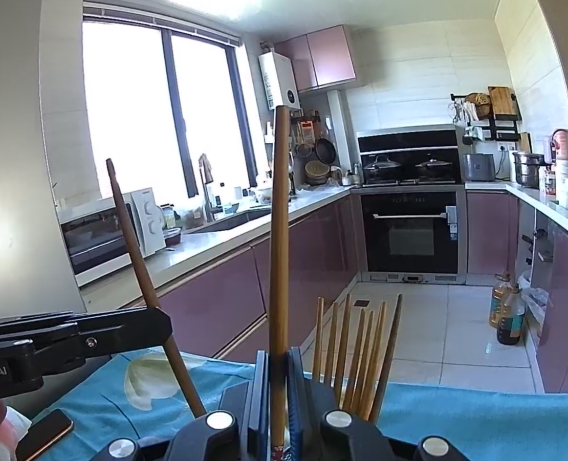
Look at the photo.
Determine the additional camera distance of the phone at pixel (42, 435) over the surface at (309, 385).

approx. 21.2 centimeters

Between the phone at pixel (42, 435) and the surface at (78, 70), what's the distance?

approx. 145.6 centimeters

please estimate depth for the surface at (128, 167)

approx. 151.5 centimeters

